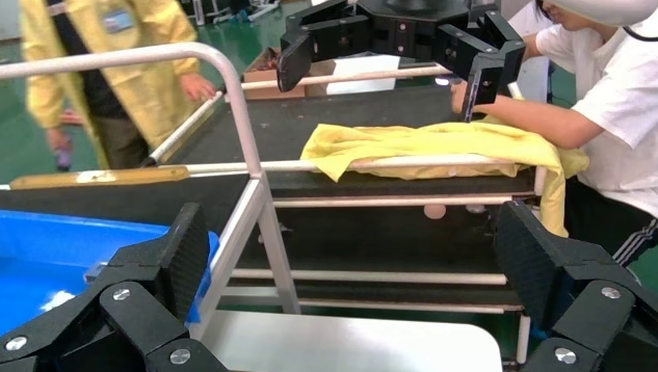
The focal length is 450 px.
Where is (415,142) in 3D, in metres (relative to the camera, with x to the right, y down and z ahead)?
(0.213, -0.106, 1.124)

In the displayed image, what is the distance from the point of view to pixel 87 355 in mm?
98

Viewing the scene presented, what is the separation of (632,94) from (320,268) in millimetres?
924

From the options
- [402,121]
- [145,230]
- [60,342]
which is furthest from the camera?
[402,121]

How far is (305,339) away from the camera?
30.68 inches

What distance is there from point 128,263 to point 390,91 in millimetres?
1531

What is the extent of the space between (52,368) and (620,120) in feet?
3.91

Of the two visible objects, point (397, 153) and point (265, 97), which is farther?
point (265, 97)

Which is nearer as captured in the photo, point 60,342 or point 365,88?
point 60,342

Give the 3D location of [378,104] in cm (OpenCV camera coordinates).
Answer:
(16.4, -26.9, 150.5)

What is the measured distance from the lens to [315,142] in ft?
4.03

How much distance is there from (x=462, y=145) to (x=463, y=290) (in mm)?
451

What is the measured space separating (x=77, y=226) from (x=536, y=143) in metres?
0.93

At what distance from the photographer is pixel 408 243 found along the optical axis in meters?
1.36

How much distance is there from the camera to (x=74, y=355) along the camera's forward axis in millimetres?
96

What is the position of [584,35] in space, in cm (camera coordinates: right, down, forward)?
(68.5, -40.3, 121.8)

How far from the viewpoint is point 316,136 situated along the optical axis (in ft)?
4.10

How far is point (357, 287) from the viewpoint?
137.7cm

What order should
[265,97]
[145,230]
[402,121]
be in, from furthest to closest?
[265,97]
[402,121]
[145,230]

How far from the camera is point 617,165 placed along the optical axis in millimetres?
1195

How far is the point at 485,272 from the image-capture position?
4.090 feet

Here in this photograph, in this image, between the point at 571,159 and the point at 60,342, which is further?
the point at 571,159
